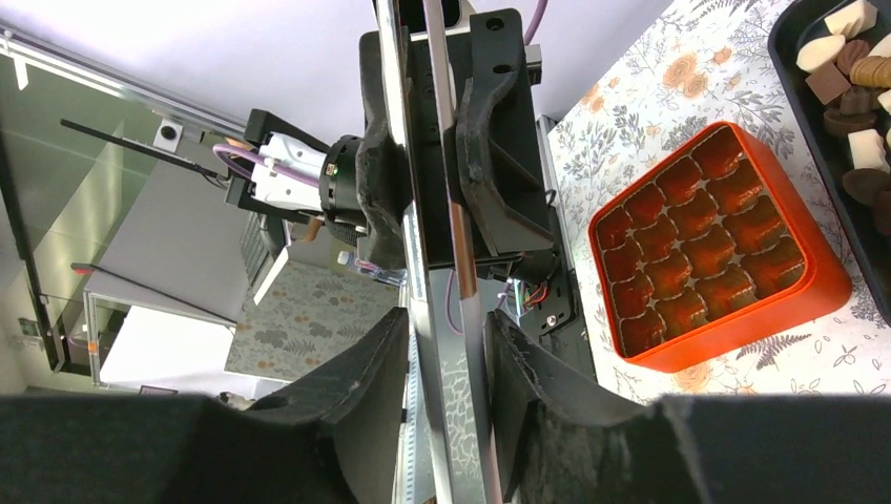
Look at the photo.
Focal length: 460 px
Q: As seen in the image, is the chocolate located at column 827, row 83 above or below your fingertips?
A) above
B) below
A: A)
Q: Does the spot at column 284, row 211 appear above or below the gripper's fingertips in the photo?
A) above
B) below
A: A)
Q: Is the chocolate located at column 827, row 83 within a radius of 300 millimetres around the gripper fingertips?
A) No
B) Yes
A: A)
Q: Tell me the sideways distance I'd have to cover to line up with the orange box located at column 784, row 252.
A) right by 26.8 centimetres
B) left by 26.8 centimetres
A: A)
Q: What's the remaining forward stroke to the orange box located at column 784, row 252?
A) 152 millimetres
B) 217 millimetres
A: A)
